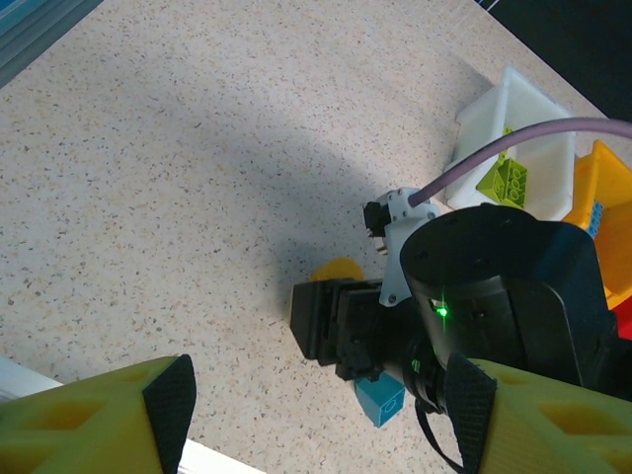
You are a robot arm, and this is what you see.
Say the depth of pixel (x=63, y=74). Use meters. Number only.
0.32
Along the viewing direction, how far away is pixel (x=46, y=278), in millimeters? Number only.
272
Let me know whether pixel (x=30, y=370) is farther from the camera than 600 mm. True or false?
False.
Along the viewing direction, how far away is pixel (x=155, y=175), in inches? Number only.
13
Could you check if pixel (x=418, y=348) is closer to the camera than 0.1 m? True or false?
False.
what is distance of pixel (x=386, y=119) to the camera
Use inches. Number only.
18
